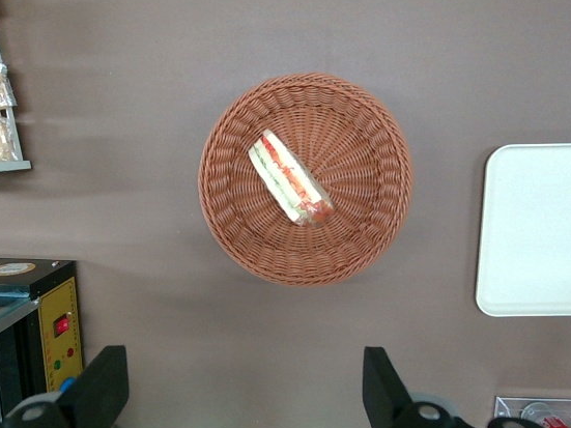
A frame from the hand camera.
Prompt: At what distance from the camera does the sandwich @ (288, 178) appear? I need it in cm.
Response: 51.1cm

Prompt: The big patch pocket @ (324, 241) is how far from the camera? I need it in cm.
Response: not in frame

